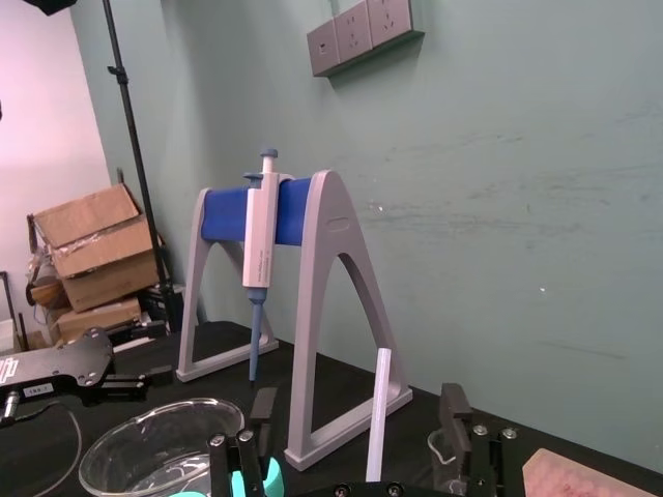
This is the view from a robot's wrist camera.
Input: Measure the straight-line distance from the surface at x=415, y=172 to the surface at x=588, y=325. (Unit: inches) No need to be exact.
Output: Roughly 15 inches
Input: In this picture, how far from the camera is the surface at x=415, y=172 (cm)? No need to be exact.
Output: Roughly 76 centimetres
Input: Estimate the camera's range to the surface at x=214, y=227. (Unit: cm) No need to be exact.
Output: Roughly 56 centimetres
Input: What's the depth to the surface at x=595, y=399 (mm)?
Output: Roughly 603 millimetres
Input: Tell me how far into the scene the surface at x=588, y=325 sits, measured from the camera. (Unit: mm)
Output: Roughly 588 millimetres
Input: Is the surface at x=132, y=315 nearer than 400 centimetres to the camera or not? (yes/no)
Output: Yes
